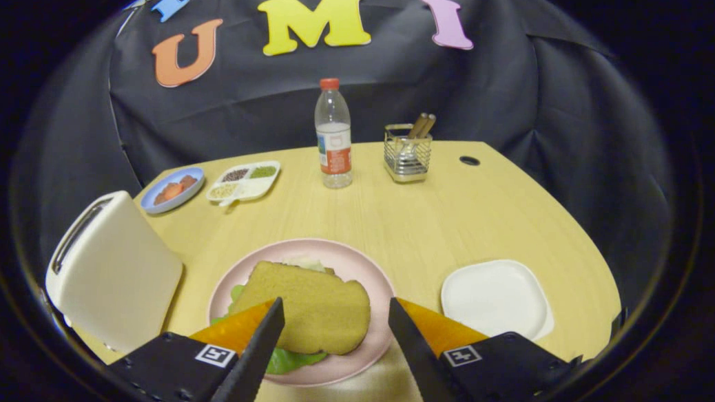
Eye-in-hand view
**distance camera the round pink plate at pixel (373,277)
Reply in plain English.**
The distance between the lens and the round pink plate at pixel (373,277) is 0.245 metres.

**distance from camera to the surface at (217,162)? Reply in plain English.**
In this image, the depth of the surface at (217,162) is roughly 0.604 metres.

**How far is the surface at (461,255) from where the picture was taken? Reply in plain English.**
The picture puts the surface at (461,255) at a depth of 0.283 metres.

**Could you estimate how far the surface at (229,141) is from the camera? Reply in plain English.**
The surface at (229,141) sits 0.674 metres from the camera.

**distance from camera to the surface at (309,111)? Reply in plain English.**
Seen from the camera, the surface at (309,111) lies at a depth of 0.669 metres.

